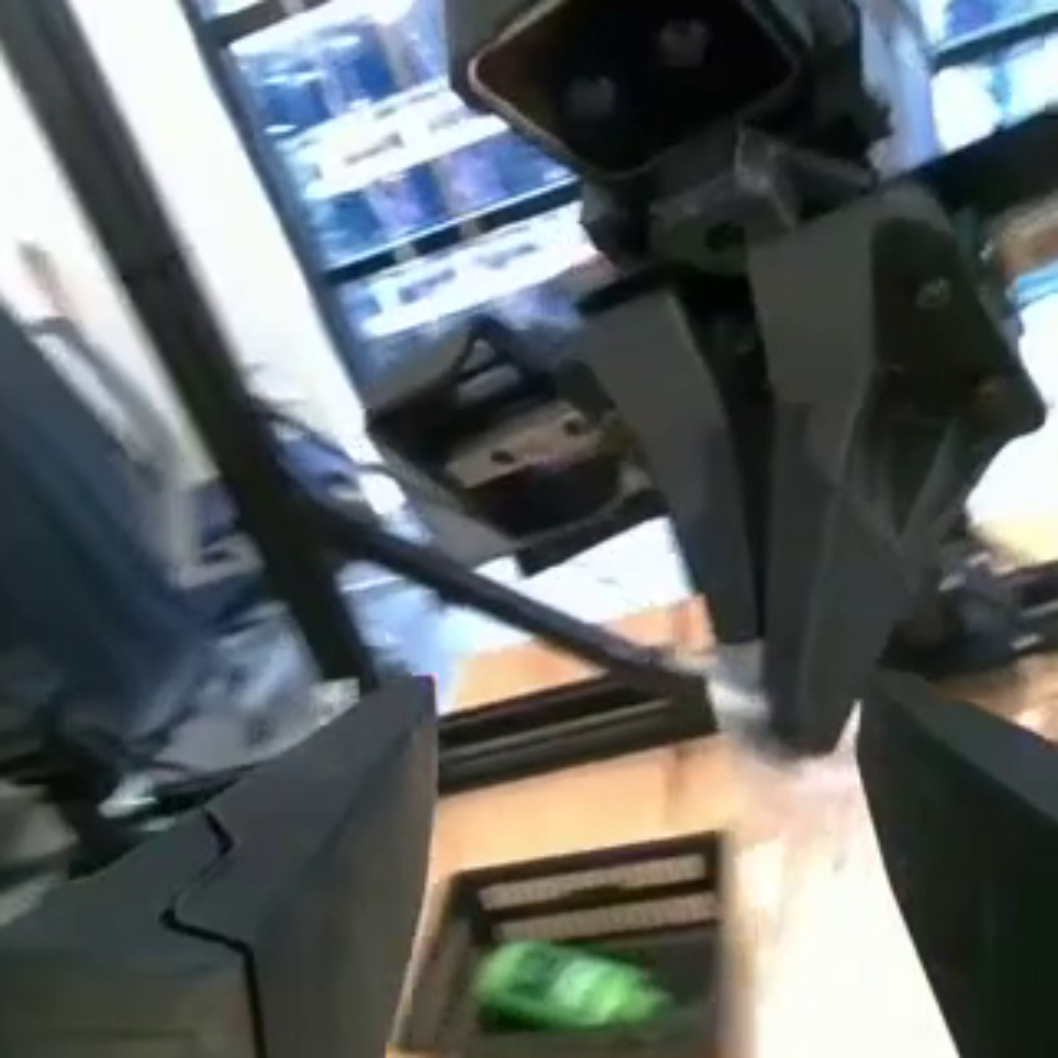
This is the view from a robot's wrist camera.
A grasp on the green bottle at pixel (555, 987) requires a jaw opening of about 4 centimetres.
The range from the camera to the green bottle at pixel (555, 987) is 51 centimetres.
